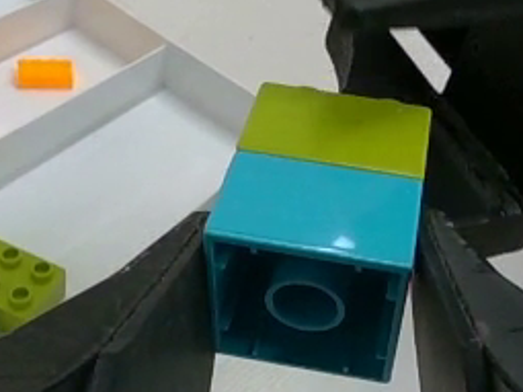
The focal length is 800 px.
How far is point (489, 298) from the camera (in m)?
0.099
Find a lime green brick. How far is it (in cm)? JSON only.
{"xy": [7, 284], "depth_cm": 35.2}
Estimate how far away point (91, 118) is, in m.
0.454
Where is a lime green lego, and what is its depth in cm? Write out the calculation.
Pixel: (302, 124)
Edges: (251, 115), (427, 143)
Size in the image = √((427 - 251)² + (143 - 115)²) = 178 px
Real size ≈ 3.1 cm
Distance from the camera = focal length · real size / size in the image = 800 · 3.1 / 178 = 13.9 cm
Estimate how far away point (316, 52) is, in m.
0.569
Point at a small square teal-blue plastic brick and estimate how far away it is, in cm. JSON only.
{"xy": [310, 241], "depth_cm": 12.2}
